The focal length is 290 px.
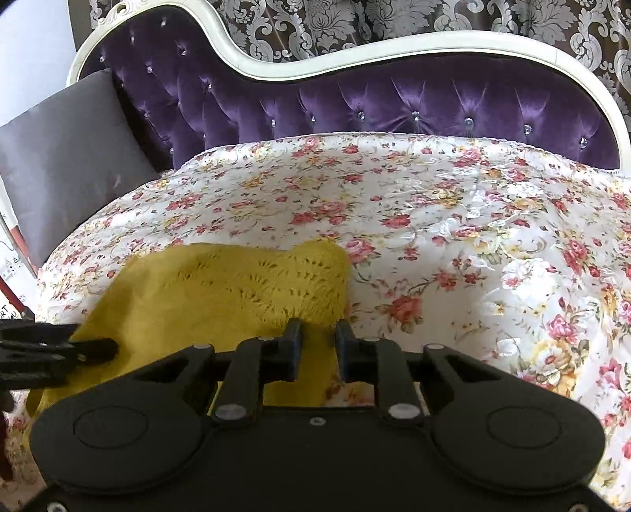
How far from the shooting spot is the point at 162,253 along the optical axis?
240 millimetres

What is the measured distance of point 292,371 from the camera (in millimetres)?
93

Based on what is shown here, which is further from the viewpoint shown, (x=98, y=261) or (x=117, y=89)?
(x=117, y=89)

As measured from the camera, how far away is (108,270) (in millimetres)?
293

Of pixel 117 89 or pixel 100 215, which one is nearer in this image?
pixel 100 215

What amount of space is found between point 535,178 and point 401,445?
0.356 meters

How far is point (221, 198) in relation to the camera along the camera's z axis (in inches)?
15.21

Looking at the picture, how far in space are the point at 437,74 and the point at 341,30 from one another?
20.4 centimetres

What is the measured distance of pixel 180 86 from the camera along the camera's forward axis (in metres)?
0.558

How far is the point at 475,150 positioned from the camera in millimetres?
346

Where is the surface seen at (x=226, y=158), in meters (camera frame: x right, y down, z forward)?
(-0.180, -0.197, 0.532)

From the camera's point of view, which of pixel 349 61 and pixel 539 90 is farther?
pixel 349 61

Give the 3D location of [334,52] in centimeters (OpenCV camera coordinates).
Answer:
(2.8, -38.2, 44.8)

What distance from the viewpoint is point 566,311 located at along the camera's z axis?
0.139 m

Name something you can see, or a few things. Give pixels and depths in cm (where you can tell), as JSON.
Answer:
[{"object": "purple tufted sofa", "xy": [355, 102], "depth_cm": 45.2}, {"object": "grey cushion", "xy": [63, 166]}, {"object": "quilt", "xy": [453, 236], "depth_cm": 22.0}]

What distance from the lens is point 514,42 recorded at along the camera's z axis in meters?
0.281

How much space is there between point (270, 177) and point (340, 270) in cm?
25.9

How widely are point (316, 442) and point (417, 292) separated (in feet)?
0.513
